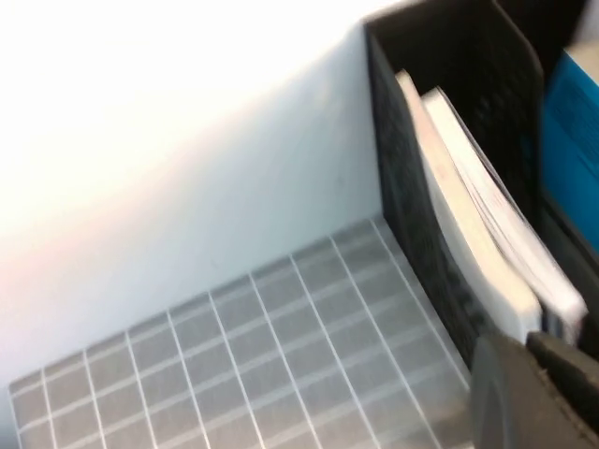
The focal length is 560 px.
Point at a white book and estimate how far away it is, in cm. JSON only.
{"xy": [517, 238], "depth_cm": 35.0}
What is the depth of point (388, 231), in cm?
65.2
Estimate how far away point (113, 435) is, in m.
0.585
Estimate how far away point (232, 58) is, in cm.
40.4
